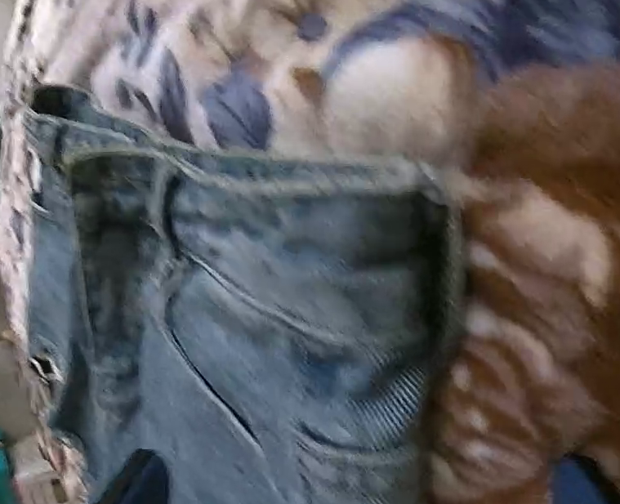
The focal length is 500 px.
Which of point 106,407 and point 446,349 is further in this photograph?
point 106,407

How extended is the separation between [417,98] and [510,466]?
8.8 centimetres

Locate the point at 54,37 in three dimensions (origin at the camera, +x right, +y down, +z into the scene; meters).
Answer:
(-0.248, -0.213, 0.411)

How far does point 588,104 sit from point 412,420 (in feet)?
0.269

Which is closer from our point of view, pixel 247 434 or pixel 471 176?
pixel 471 176

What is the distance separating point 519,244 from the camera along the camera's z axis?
3.80 inches

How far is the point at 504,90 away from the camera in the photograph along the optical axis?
9.6 cm

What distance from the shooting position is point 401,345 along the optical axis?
114mm

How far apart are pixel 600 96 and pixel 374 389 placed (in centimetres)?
8.3

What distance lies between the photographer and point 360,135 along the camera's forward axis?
12.8cm

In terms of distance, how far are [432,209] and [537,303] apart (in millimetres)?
32

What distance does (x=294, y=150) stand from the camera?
0.150 meters

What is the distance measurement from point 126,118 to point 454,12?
0.209m

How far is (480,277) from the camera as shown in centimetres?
10.4

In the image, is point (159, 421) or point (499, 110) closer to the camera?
point (499, 110)

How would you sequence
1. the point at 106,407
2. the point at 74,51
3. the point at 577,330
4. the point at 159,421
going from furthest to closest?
1. the point at 74,51
2. the point at 106,407
3. the point at 159,421
4. the point at 577,330

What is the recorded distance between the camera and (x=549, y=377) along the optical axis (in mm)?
92

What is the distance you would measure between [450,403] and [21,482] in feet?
8.083

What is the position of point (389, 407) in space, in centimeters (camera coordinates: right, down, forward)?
(1.9, 3.7, 11.6)

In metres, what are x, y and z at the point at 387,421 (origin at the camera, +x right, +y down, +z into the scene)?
(0.019, 0.041, 0.116)

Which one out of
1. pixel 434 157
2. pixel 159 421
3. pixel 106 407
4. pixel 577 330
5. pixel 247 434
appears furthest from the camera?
pixel 106 407

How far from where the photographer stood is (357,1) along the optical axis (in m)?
0.126

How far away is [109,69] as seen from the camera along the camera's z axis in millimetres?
281
